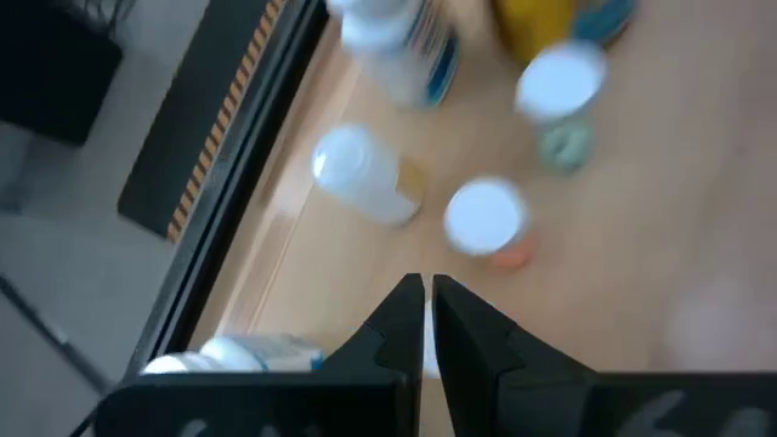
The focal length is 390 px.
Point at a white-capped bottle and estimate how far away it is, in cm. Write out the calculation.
Location: (368, 176)
Opposite edges: (349, 204), (387, 147)
Span in the image = sqrt((387 - 349)**2 + (204 - 147)**2) = 69 px
Physical span ~ 3.1 cm
Depth = focal length * physical span / span in the image = 390 * 3.1 / 69 = 17.5 cm
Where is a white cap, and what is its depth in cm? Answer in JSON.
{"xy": [562, 78], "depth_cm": 14.0}
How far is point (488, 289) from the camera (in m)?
0.194
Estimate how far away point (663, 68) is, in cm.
18.5
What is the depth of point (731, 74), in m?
0.173
